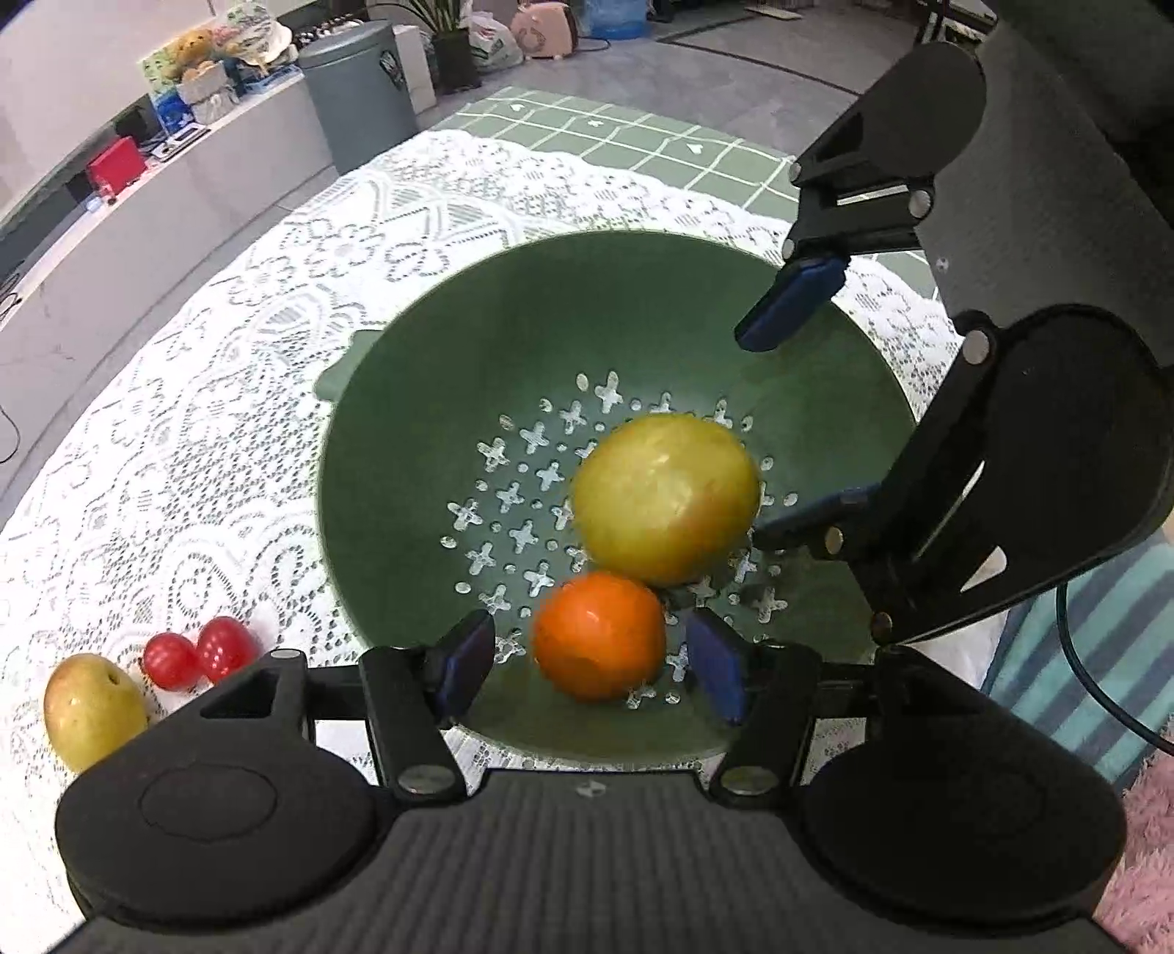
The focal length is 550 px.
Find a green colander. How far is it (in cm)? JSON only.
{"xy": [470, 412], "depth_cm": 23.8}
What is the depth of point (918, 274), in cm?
31.3
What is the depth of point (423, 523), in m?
0.211
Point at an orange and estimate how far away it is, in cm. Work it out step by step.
Position in the image: (596, 641)
Edge pixels: (540, 667), (659, 604)
Span in pixels = √((659 − 540)² + (667 − 604)²) = 135 px
True span ≈ 4.2 cm
Distance from the camera = focal length × true span ÷ span in pixels = 550 × 4.2 ÷ 135 = 17.1 cm
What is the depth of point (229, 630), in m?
0.200
